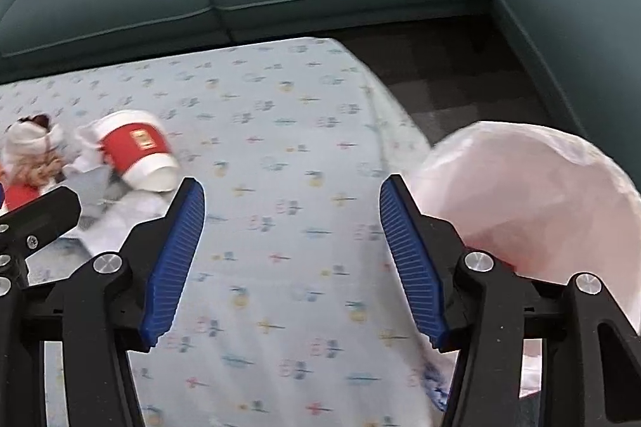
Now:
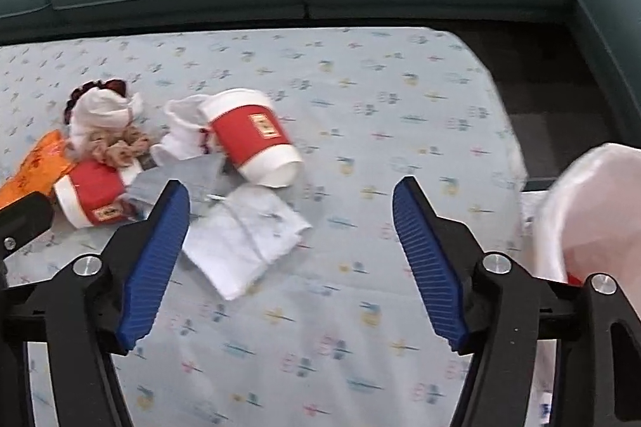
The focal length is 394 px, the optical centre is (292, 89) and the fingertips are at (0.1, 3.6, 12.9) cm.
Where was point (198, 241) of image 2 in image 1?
[98, 241]
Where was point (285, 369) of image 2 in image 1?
[171, 347]
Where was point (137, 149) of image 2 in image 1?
[52, 169]
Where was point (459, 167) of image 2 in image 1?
[325, 161]
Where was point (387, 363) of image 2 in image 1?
[256, 340]
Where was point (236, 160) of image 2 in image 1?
[119, 170]
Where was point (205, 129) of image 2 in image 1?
[101, 147]
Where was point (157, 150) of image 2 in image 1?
[68, 169]
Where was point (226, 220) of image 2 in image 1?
[118, 221]
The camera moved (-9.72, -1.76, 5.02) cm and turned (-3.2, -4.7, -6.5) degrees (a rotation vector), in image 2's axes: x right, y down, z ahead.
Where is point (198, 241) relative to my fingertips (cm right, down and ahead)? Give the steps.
Same point in image 1: (98, 241)
Lens distortion: too large to triangulate
Depth by eye ≈ 30.5 cm
Right of the camera ≈ -7.8 cm
Down from the camera ≈ 12.7 cm
From the fingertips = (right, down, depth) − fingertips = (-7.8, 12.7, 30.5) − (0.1, 3.6, 12.9) = (-7.9, 9.1, 17.6) cm
Between the fingers? no
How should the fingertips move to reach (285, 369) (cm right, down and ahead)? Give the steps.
Same point in image 1: (171, 347)
Lens distortion: too large to triangulate
Depth by eye ≈ 23.5 cm
Right of the camera ≈ -0.5 cm
Down from the camera ≈ 20.5 cm
From the fingertips = (right, down, depth) − fingertips = (-0.5, 20.5, 23.5) − (0.1, 3.6, 12.9) = (-0.6, 16.9, 10.6) cm
Between the fingers? no
